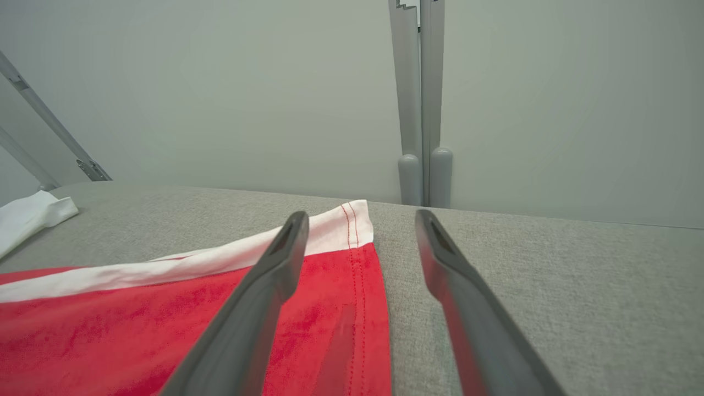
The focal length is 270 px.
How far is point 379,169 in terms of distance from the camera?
20.09 inches

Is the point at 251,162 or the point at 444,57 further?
the point at 251,162

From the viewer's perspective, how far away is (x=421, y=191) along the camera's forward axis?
1.678 feet

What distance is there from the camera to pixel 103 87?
575mm

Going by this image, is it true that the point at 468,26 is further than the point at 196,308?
Yes

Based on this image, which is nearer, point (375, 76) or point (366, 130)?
point (375, 76)

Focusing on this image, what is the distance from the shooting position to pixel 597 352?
0.120m

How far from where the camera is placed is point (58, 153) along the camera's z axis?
0.728 meters

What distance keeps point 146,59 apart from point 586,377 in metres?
0.710

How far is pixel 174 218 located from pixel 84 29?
0.551 metres

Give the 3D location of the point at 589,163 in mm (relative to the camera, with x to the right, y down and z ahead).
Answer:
(353, -50, 395)

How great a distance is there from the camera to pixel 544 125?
38.2 centimetres

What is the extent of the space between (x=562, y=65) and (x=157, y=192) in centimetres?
49.9

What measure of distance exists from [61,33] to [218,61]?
37.9 centimetres

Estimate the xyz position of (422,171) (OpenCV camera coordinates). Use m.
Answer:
(0.126, -0.044, 0.488)

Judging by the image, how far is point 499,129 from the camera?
0.406m

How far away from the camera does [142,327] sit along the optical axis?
0.506 ft

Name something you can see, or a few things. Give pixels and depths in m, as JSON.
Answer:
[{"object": "grey post", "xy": [415, 110], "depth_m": 0.422}]
